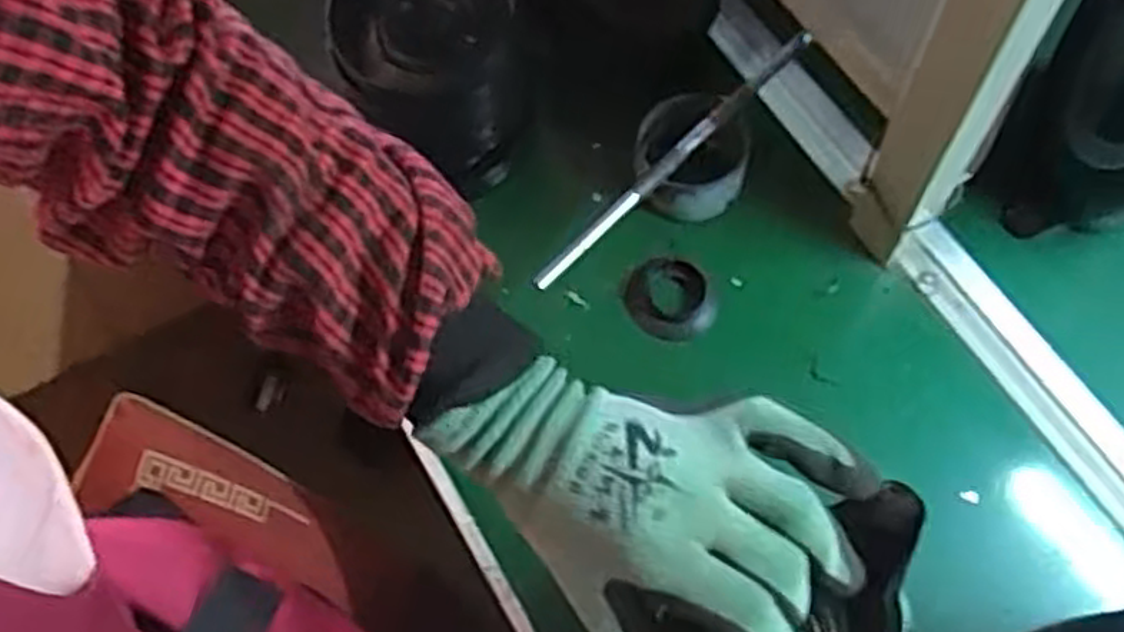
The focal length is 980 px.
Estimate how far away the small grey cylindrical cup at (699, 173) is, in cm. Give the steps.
Endpoints: (691, 92), (691, 224)
Actual span ≈ 9.1 cm
Span in the image = 224 - 92 = 132 px
Distance from the camera = focal length · actual span / span in the image = 980 · 9.1 / 132 = 67.6 cm
